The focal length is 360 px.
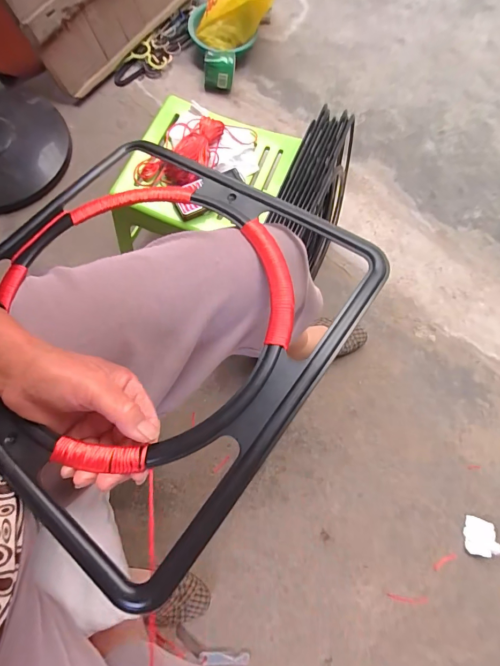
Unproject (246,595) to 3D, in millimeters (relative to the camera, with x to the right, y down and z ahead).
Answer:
(-11, 487, 691)

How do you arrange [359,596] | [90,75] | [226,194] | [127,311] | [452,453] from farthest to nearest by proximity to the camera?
[90,75]
[452,453]
[359,596]
[226,194]
[127,311]

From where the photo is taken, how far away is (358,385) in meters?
0.837

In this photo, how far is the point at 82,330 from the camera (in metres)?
0.297

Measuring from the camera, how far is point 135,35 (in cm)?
107.1

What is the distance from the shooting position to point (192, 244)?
32.5 cm

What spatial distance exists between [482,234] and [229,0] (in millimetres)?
992

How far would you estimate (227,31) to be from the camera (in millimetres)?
1088

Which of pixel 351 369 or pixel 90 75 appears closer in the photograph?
pixel 351 369

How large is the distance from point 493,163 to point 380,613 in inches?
44.43

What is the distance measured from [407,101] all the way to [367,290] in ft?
3.649

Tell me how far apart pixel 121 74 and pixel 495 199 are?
3.831 feet

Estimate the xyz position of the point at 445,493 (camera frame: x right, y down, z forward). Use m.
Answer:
(0.389, 0.323, 0.777)

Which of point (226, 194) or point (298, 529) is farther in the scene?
point (298, 529)

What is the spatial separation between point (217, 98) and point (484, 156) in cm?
79.0

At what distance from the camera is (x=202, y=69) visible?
3.667 feet

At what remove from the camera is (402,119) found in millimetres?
1046

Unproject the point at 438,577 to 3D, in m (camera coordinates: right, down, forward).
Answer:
(0.352, 0.463, 0.736)

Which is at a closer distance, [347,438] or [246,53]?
[347,438]

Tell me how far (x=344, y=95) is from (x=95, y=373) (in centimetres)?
117.4

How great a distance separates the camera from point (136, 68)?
3.587 feet

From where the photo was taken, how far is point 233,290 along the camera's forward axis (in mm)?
310

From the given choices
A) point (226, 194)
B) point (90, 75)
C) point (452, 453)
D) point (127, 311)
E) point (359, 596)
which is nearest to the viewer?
point (127, 311)
